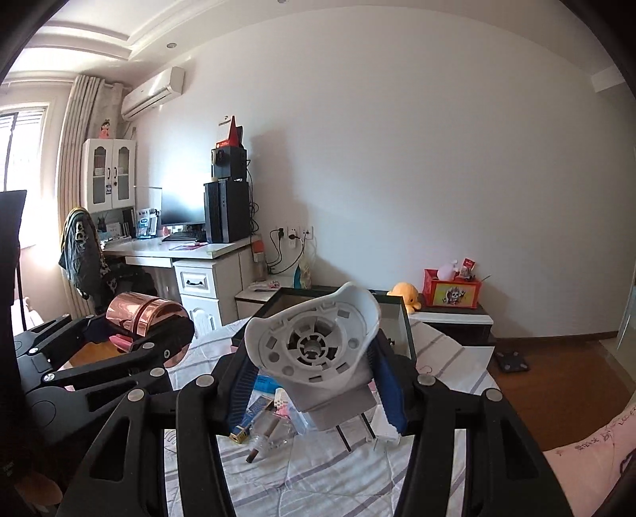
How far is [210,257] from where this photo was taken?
1150 millimetres

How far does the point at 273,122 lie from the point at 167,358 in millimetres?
1688

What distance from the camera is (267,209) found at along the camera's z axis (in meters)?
1.577

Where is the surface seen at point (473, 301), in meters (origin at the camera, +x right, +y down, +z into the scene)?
(0.927, 0.170, 1.195)

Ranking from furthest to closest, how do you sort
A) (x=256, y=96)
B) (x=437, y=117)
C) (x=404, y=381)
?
1. (x=256, y=96)
2. (x=437, y=117)
3. (x=404, y=381)

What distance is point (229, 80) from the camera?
138.4 centimetres

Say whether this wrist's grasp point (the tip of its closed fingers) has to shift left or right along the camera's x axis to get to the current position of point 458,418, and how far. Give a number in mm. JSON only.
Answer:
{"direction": "right", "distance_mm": 44}

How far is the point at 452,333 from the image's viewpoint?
1119mm

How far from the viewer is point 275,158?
4.838 ft

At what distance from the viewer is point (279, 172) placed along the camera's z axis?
149.2 cm

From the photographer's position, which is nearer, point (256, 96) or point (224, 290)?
point (224, 290)

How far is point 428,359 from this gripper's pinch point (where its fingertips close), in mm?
336

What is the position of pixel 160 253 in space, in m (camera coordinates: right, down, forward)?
(-0.906, -0.111, 1.249)

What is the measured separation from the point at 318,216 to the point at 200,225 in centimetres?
86.7

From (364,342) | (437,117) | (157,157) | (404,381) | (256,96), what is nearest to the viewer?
(404,381)

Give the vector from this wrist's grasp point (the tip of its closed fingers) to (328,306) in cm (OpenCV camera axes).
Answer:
(0.6, -2.1, -2.1)

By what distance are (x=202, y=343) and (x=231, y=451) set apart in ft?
0.831

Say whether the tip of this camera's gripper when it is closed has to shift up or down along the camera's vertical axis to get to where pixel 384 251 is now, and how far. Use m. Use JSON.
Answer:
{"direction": "up", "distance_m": 0.162}

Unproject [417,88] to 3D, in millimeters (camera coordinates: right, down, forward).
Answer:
(659, -1170, 1125)

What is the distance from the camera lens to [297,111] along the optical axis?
4.451ft

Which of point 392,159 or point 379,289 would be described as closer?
point 392,159

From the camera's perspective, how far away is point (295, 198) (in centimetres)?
151.3

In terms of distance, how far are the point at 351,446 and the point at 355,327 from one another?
0.216m

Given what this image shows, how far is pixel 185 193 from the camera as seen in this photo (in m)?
1.540

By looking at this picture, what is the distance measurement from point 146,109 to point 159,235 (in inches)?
52.26

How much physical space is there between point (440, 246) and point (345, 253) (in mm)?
605

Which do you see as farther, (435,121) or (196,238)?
(196,238)
